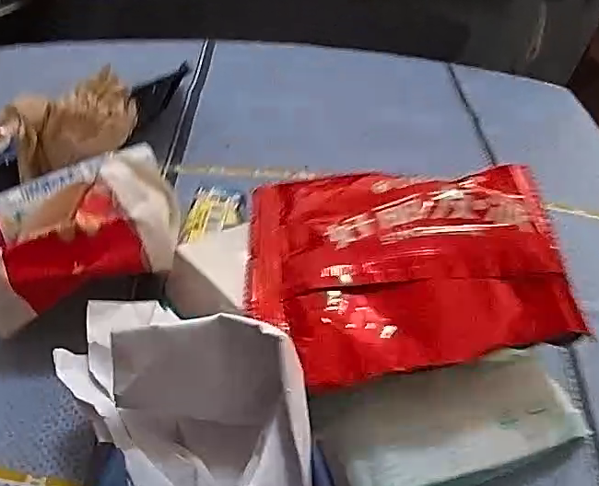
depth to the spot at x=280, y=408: 11.7 cm
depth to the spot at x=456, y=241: 16.6 cm
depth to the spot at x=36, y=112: 22.2 cm
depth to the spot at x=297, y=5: 50.7 cm
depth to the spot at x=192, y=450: 11.4 cm
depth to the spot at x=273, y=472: 10.9 cm
